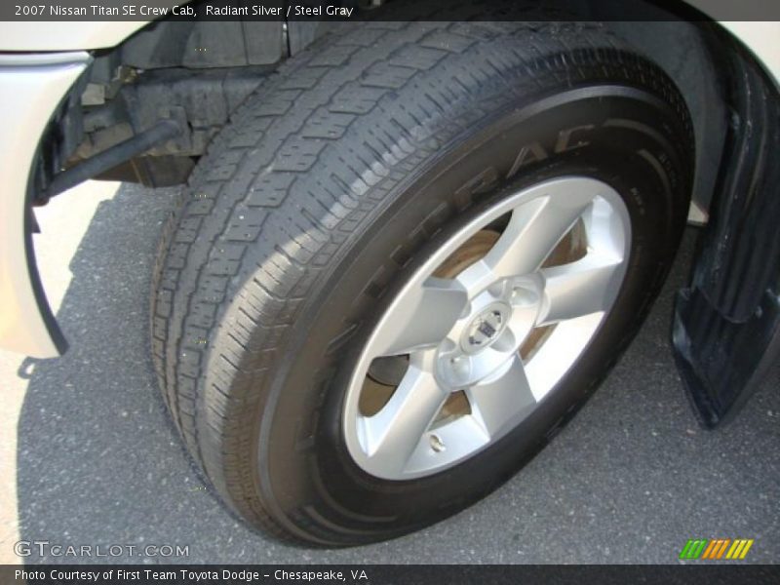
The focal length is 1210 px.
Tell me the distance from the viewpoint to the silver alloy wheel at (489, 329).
1.68 m
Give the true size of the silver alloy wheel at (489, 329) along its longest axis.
0.51 m
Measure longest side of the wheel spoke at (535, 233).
0.17 m
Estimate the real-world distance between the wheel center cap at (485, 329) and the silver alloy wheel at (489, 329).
0.01 m
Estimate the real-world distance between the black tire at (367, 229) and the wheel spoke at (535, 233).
0.28 m
